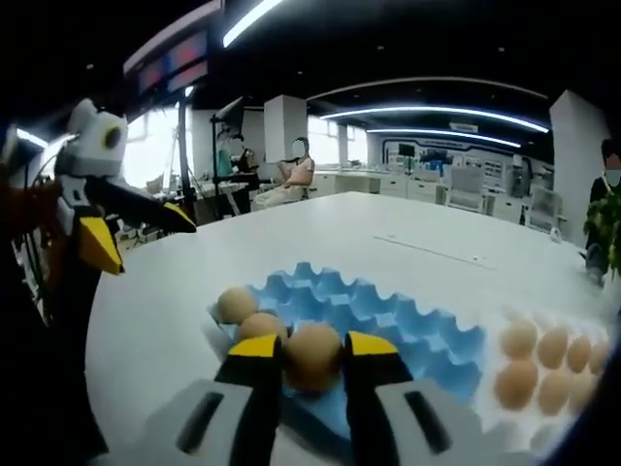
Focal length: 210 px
Give the depth of pixel (212, 335) relative to the camera. Give it in m. Format: JSON

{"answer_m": 0.180}

Pixel (330, 175) is how far from the camera? Give it in m. Format: JSON

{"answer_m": 3.110}

Is pixel (403, 205) further back in the scene than pixel (337, 121)? Format: JSON

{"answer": false}

i need the depth for pixel (244, 233)
Give it in m. Format: JSON

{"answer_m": 0.491}

distance from camera to pixel (208, 303)? Give it in m. Format: JSON

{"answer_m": 0.231}

Guess how far pixel (444, 383) is from the lens. Give it in m. Format: JSON

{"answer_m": 0.098}

